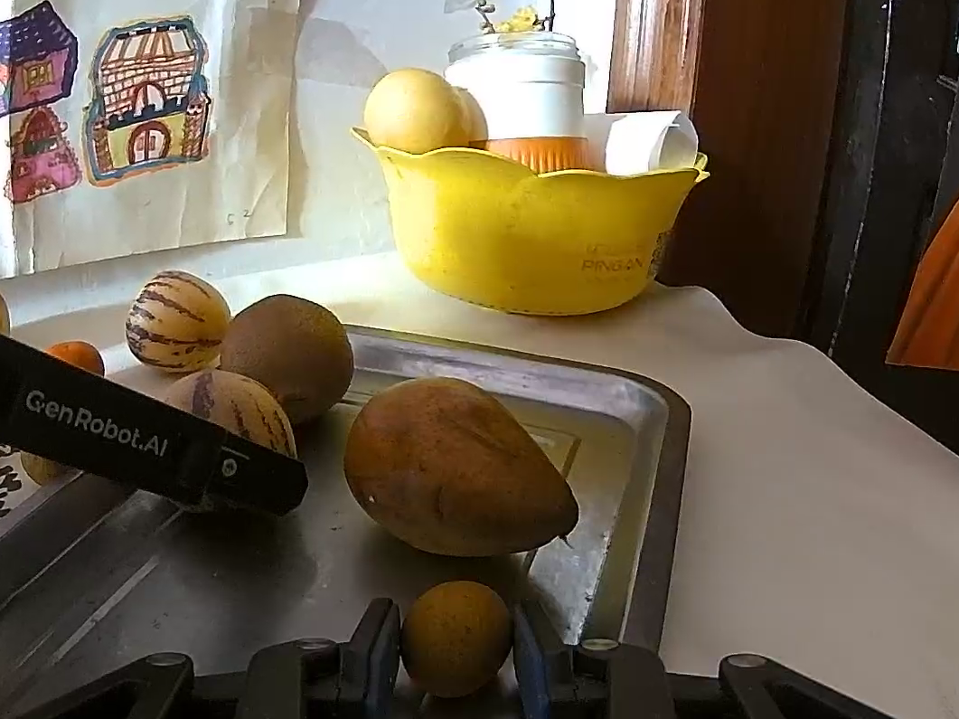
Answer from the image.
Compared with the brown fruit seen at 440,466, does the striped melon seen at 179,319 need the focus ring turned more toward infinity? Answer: yes
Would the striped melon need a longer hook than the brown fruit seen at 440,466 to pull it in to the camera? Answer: yes
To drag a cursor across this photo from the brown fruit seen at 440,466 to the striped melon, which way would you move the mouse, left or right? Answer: left
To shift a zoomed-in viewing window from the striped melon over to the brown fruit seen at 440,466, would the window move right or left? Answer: right
